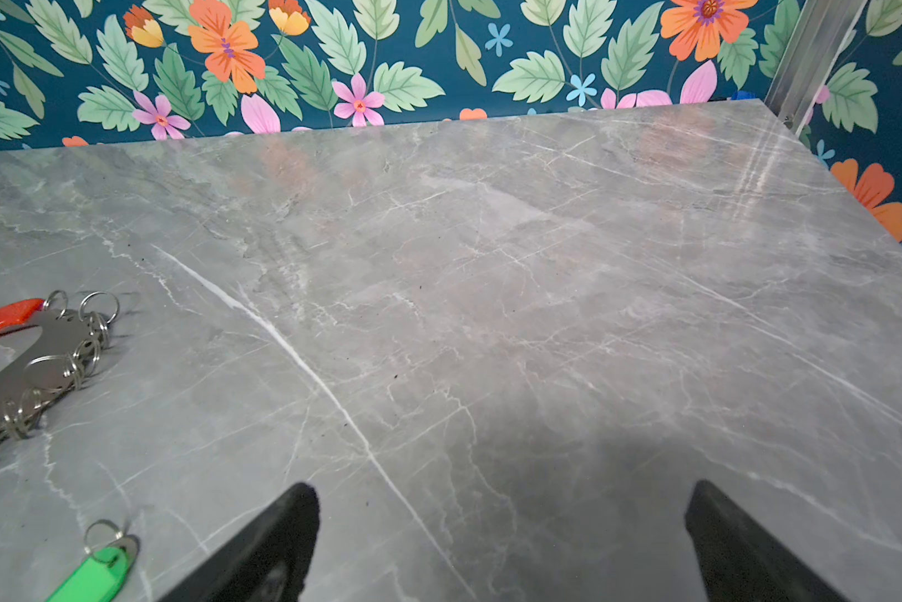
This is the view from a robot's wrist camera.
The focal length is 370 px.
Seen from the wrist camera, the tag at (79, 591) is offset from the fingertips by seventeen centimetres left.
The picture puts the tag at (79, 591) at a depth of fifteen centimetres.
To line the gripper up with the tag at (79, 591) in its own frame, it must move eight centimetres down.
